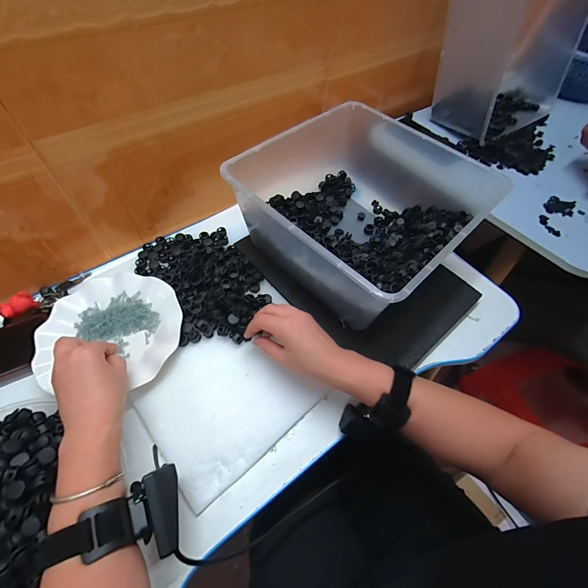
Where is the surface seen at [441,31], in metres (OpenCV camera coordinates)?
(0.281, -0.499, 0.581)

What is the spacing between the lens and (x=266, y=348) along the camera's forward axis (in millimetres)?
386

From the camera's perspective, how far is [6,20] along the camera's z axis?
0.28 m

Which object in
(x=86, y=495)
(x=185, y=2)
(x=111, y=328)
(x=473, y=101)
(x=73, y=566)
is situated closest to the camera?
(x=73, y=566)

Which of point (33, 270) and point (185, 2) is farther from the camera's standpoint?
point (33, 270)

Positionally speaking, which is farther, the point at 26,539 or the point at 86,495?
the point at 26,539

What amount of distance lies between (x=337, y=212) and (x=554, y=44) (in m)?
0.73

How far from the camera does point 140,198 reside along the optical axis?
1.568 feet

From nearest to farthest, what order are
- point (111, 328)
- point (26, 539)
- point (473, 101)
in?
1. point (26, 539)
2. point (111, 328)
3. point (473, 101)

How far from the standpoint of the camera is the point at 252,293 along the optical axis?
1.581 feet

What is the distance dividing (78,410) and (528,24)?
135.0 cm

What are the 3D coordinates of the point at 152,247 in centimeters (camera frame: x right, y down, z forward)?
(-24.3, -8.1, 52.4)

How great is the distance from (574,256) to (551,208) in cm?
12.9

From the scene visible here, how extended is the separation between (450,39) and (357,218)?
47.0cm

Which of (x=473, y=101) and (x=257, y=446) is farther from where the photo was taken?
(x=473, y=101)

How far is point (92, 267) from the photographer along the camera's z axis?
0.51m

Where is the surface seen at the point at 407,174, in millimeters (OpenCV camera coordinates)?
(232, -244, 624)

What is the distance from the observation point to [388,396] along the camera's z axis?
0.34m

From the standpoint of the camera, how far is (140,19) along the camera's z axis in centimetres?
33.3

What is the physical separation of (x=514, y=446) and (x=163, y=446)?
0.38 meters

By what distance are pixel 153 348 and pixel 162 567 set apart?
239 mm

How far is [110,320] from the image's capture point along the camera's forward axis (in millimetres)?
431

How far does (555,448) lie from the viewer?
273mm
